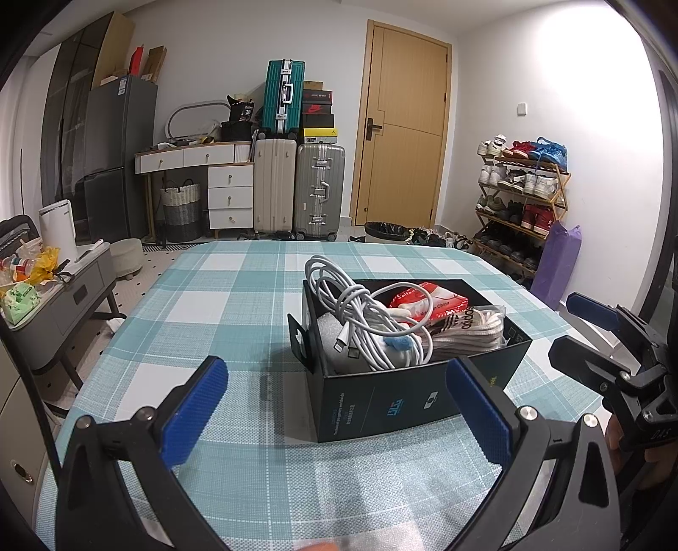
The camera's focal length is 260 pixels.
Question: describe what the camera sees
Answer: Gripper jaws with blue pads reach toward an open box of cables and packaged items on a table, with suitcases, a door and a rack of shoes in the background.

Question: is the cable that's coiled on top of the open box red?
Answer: no, the cable is white

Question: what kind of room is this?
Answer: It's an indoor room in a home, with white walls, furniture and a lot of stored belongings.

Question: What's the camera's distance to the door at pixel x=403, y=127 in metres?
Answer: 2.108

